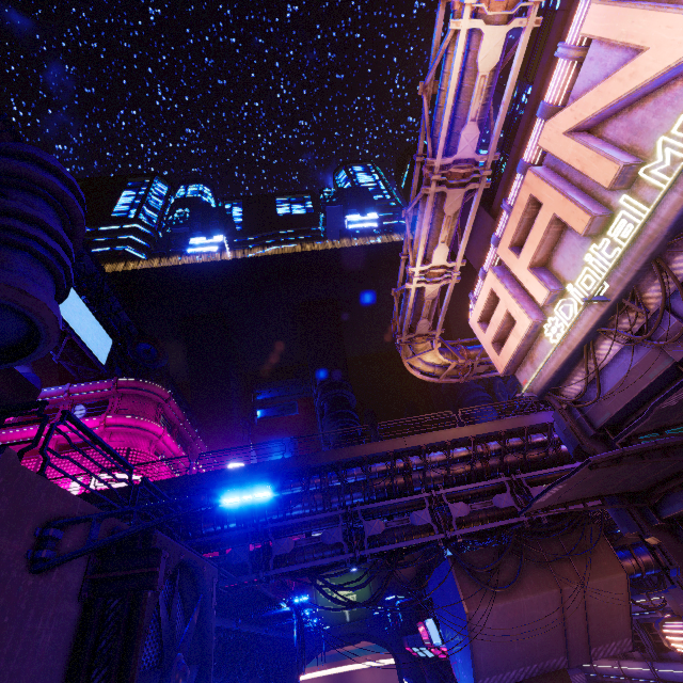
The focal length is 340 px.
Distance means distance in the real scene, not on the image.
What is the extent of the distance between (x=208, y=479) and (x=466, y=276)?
7345cm

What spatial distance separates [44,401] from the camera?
222 inches

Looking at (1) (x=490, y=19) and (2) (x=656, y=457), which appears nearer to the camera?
(2) (x=656, y=457)

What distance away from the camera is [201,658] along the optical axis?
26.1ft

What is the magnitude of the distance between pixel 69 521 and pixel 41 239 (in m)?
7.37

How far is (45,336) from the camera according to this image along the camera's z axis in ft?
26.3

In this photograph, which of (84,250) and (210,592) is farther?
(84,250)

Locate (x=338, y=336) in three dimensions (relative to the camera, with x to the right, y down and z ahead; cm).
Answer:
(-59, -106, 7544)

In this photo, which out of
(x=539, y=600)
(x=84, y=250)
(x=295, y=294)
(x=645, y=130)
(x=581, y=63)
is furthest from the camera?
(x=295, y=294)

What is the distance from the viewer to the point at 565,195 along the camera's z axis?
10.2m

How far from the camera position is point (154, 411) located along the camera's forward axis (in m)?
38.8

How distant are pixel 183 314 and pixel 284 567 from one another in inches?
2518

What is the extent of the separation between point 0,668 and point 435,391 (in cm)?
7105

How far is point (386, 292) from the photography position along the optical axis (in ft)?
254

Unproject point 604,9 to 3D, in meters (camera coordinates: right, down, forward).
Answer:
(6.39, -8.07, 8.29)

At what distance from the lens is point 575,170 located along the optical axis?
31.9 ft

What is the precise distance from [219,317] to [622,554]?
2754 inches

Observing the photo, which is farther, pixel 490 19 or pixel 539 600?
pixel 539 600

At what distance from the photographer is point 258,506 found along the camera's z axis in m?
19.7

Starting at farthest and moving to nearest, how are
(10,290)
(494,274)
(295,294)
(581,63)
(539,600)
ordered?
(295,294) → (539,600) → (494,274) → (581,63) → (10,290)

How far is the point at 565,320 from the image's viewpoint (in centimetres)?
1170

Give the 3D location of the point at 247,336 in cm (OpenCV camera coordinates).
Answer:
(-2202, -112, 7962)

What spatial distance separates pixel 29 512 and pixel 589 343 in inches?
572
